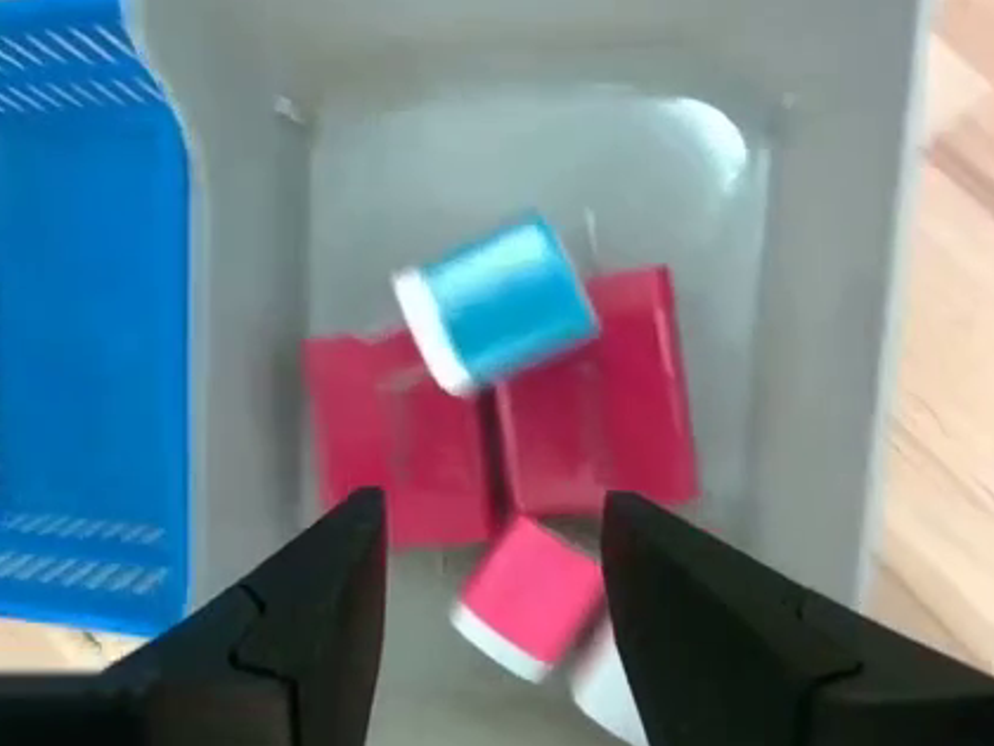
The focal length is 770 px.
Question: The grey tray near column 850, row 316: which way does the blue roll near column 491, row 299 have to move to get there, right or left?
Answer: right

Question: In the robot's view, is the blue roll near column 491, row 299 narrower than 5.5 cm? Return a boolean.
Answer: true

